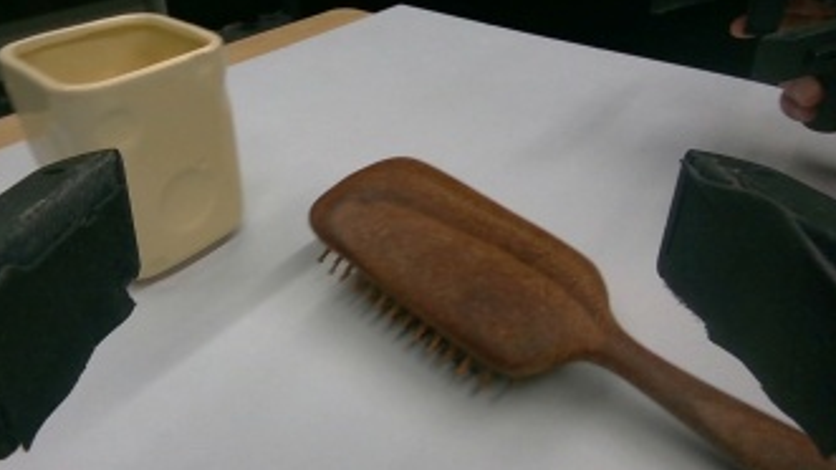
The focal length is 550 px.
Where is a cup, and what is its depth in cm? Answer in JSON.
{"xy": [114, 82], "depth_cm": 21.9}
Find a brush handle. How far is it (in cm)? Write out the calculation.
Pixel: (771, 451)
Opposite edges: (728, 454), (754, 407)
Size in the image = √((754 - 728)² + (454 - 407)²) = 54 px
Actual size ≈ 1.9 cm
Distance from the camera = focal length × actual size / size in the image = 550 × 1.9 / 54 = 19.4 cm
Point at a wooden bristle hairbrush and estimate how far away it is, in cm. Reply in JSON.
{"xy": [486, 286], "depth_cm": 22.3}
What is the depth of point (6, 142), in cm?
43.3
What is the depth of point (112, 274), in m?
0.08
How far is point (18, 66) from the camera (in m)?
0.23
